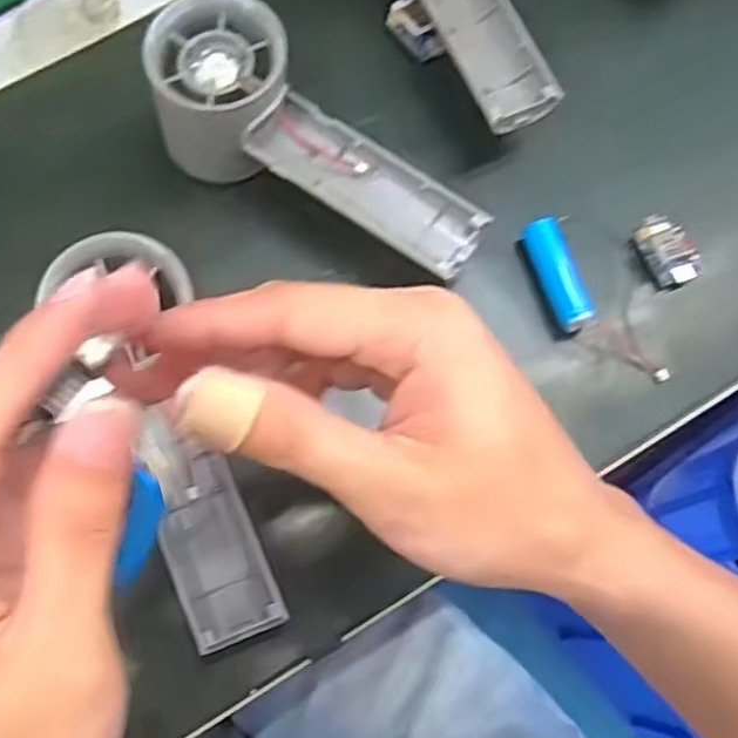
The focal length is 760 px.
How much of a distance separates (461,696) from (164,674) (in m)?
0.190

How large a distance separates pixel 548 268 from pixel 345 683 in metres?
0.242

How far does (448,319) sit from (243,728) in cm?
35.0

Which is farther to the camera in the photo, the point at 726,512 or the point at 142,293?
the point at 726,512

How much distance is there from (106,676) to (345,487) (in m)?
0.075

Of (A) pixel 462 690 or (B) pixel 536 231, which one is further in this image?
(A) pixel 462 690

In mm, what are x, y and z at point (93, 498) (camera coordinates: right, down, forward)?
(-62, 29, 161)

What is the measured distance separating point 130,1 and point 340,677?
37.1cm

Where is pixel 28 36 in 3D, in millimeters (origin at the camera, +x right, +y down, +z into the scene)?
(-171, -163, 378)

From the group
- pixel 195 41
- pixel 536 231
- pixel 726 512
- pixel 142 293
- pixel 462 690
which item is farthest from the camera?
pixel 726 512

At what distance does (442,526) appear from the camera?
7.93 inches

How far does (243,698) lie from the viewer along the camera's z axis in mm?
291

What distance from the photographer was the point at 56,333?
0.524ft

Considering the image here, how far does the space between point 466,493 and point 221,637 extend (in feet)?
0.416

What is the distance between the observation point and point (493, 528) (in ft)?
0.663

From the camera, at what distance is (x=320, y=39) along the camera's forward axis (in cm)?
39.4

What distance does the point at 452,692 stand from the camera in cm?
41.1

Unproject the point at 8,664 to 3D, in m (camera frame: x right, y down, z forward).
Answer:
(-0.078, 0.064, 0.151)

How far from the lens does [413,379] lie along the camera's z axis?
0.655 feet

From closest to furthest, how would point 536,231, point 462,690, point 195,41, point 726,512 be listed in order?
1. point 195,41
2. point 536,231
3. point 462,690
4. point 726,512

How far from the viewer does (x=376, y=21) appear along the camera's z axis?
0.402 metres

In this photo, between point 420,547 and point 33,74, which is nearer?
point 420,547

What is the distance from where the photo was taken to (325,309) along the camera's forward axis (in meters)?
0.200
